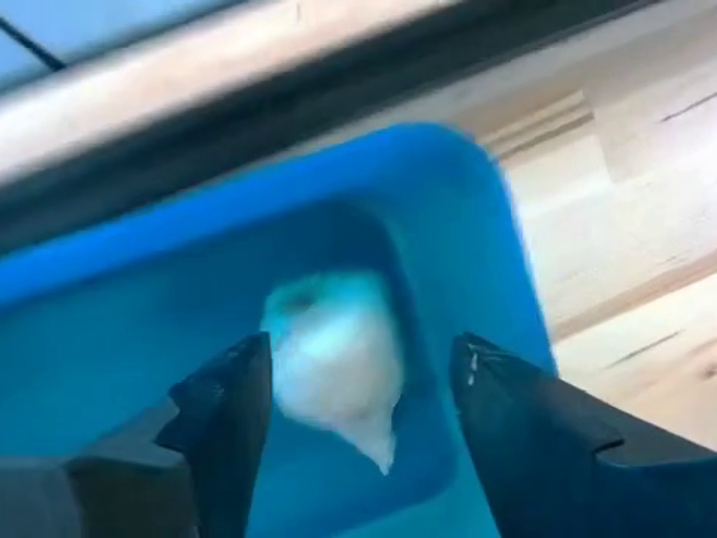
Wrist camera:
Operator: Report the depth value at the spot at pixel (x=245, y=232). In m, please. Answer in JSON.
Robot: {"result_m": 0.151}
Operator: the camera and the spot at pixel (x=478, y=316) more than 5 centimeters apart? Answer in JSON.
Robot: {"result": true}
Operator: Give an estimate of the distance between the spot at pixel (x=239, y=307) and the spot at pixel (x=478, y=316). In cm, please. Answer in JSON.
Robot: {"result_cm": 7.4}
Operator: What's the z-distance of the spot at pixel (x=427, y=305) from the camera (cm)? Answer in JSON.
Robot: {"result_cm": 15.9}
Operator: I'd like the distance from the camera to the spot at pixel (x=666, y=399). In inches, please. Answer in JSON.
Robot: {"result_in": 7.2}
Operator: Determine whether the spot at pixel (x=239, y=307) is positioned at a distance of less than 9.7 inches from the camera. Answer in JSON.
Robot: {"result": true}
